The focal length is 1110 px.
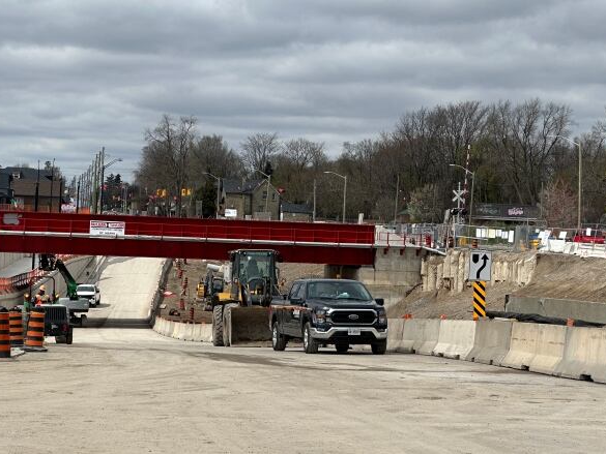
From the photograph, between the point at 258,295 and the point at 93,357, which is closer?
the point at 93,357

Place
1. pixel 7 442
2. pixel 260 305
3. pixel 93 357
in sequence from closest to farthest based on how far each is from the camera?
pixel 7 442 → pixel 93 357 → pixel 260 305

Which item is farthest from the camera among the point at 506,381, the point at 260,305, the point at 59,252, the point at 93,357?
the point at 59,252

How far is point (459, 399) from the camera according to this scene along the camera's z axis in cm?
1563

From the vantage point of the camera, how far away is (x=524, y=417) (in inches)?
539

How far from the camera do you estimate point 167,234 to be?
72533 mm

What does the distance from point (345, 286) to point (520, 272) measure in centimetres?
3716

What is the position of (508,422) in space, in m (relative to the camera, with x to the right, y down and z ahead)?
(2.42, 2.31, 13.10)

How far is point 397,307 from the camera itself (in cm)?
7519

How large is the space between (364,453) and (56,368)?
38.8 ft

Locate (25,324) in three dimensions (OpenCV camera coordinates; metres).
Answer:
(-10.01, 3.51, 40.36)

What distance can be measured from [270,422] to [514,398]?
4736 millimetres

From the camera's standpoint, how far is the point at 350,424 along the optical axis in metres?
12.6

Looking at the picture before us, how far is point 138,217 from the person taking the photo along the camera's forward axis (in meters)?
71.7

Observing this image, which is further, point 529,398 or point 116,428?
point 529,398

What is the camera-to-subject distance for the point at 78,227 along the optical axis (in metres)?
72.2

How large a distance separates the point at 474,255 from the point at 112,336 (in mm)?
35203

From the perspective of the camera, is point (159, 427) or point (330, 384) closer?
point (159, 427)

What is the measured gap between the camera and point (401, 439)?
452 inches

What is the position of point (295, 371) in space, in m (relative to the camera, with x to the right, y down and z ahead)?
(-0.13, 2.70, 20.71)

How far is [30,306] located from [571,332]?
27053 mm

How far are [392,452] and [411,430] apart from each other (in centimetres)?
161

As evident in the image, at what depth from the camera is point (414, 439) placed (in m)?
11.5
